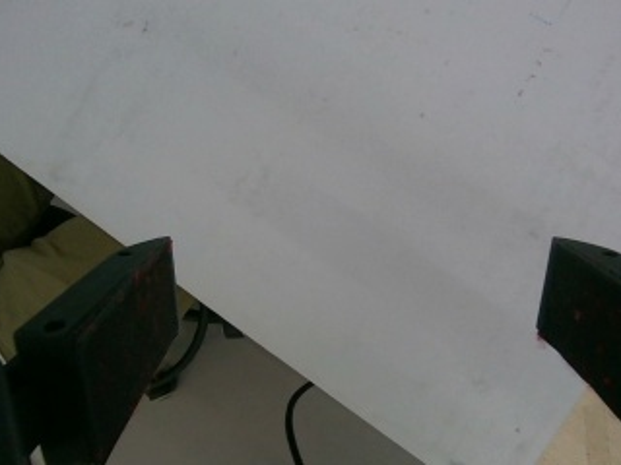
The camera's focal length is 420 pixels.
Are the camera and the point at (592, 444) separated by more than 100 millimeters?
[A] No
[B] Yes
B
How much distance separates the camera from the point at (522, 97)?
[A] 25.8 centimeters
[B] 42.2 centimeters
A
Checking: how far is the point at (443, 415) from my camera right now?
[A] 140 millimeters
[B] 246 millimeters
B
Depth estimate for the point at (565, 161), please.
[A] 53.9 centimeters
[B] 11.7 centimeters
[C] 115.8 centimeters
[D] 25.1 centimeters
D
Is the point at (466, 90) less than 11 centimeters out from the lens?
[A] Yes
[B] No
B
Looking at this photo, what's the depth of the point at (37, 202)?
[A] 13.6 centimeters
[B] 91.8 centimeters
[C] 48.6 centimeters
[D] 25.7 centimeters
C
